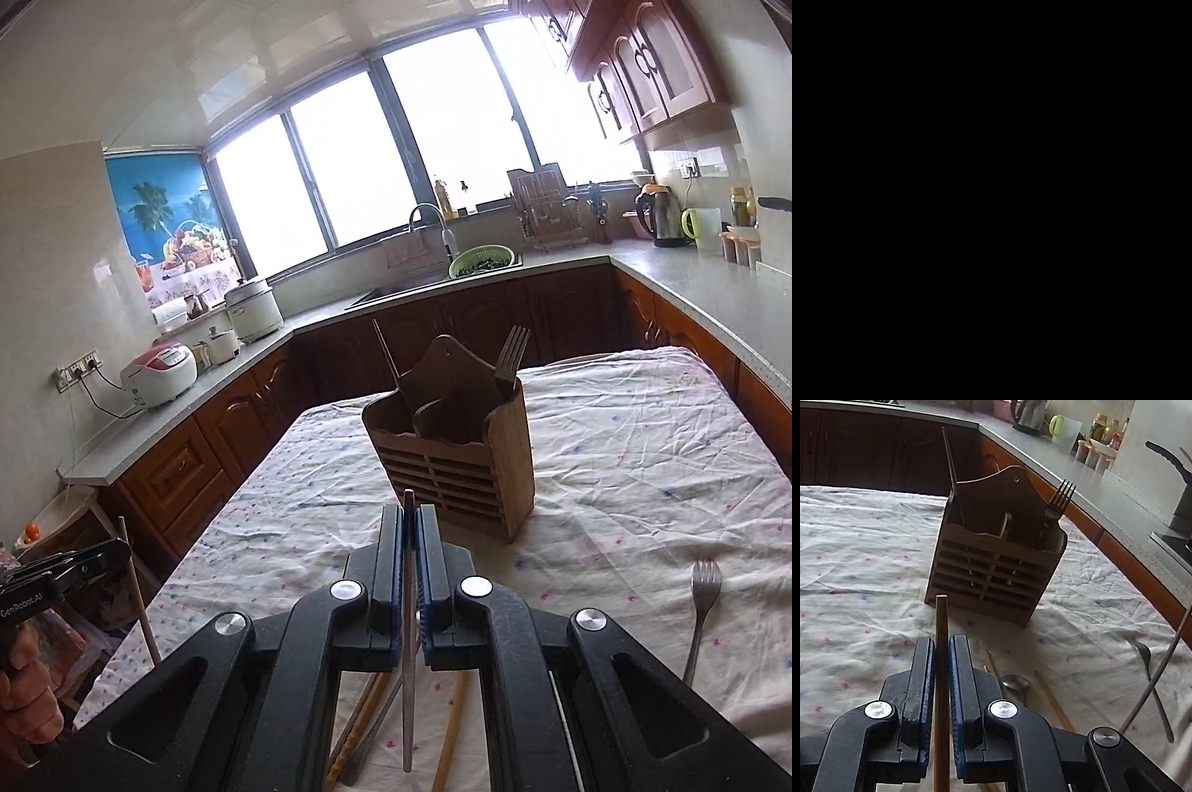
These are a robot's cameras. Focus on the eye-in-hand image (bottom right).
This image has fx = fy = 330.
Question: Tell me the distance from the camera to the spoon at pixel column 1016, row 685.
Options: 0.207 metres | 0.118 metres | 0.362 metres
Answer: 0.362 metres

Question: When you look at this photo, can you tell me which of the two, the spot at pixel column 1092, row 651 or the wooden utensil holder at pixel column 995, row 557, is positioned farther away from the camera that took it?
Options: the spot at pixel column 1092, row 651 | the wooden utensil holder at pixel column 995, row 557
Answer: the spot at pixel column 1092, row 651

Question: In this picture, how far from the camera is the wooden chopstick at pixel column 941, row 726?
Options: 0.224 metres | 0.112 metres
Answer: 0.112 metres

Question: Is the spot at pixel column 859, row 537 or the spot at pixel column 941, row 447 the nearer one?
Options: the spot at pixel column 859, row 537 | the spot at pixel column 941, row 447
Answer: the spot at pixel column 859, row 537

